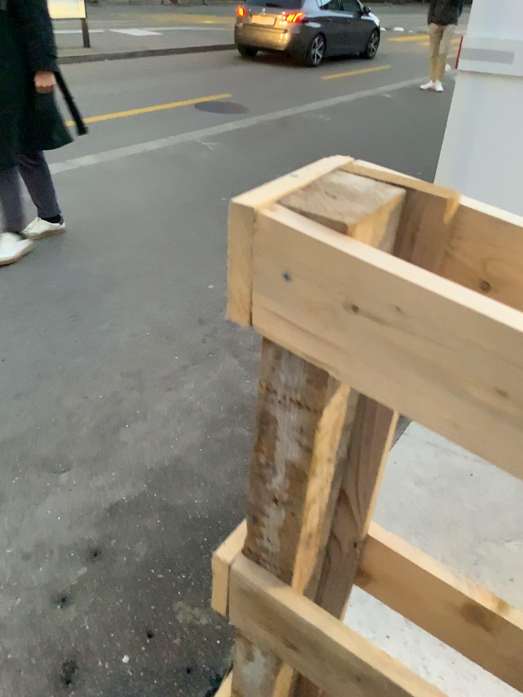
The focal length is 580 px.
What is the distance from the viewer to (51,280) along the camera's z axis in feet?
9.50

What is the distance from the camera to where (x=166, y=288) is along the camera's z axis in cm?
285

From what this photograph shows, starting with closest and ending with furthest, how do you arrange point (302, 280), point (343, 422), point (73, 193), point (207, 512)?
1. point (302, 280)
2. point (343, 422)
3. point (207, 512)
4. point (73, 193)

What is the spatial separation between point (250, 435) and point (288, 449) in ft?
3.92

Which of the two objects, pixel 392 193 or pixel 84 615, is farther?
pixel 84 615

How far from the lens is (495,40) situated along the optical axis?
8.84ft

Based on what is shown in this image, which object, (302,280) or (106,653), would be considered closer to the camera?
(302,280)

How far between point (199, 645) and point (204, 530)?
0.33m

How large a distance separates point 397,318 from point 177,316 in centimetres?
220

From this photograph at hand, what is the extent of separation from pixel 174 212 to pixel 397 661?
121 inches

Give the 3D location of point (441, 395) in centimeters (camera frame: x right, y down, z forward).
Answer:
(15, 5, 49)

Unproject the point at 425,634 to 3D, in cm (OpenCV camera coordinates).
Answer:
(39, 69, 136)

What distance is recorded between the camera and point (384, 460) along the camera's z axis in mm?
1277

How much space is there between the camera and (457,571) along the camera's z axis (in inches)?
60.1

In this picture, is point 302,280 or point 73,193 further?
point 73,193

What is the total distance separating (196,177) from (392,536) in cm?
395

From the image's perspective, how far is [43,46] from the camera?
269cm

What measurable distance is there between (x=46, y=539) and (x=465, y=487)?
1.20m

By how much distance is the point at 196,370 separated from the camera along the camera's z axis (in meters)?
2.25

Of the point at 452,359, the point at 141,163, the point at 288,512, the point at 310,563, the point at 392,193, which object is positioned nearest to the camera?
the point at 452,359

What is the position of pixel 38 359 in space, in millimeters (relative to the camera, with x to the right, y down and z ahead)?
(-879, 73, 2283)

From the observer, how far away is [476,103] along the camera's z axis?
111 inches

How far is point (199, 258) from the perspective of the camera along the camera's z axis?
3178 millimetres
